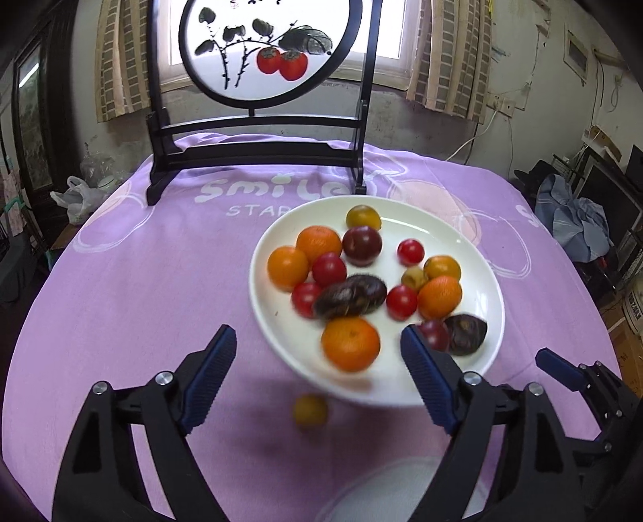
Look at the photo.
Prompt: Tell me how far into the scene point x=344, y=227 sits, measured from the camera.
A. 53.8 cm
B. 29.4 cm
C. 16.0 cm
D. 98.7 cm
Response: B.

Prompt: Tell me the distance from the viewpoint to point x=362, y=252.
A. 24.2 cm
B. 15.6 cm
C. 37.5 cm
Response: A.

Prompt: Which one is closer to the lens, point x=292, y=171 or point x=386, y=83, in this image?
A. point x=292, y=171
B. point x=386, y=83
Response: A.

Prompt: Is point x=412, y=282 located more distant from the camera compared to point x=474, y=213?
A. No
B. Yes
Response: A.

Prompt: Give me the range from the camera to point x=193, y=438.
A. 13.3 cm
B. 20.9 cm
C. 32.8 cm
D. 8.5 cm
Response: A.

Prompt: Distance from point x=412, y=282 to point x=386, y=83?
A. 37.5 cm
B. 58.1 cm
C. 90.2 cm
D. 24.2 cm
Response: C.

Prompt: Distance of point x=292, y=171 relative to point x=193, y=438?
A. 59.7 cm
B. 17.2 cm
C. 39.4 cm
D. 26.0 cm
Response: C.

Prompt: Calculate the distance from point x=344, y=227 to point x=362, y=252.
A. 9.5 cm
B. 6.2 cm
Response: B.

